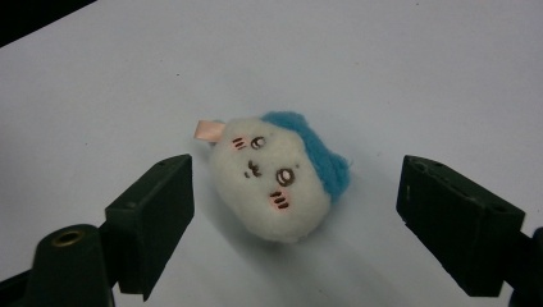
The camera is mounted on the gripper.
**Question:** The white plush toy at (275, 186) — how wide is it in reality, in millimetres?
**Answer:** 64 millimetres

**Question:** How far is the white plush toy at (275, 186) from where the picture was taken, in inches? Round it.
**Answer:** 4 inches

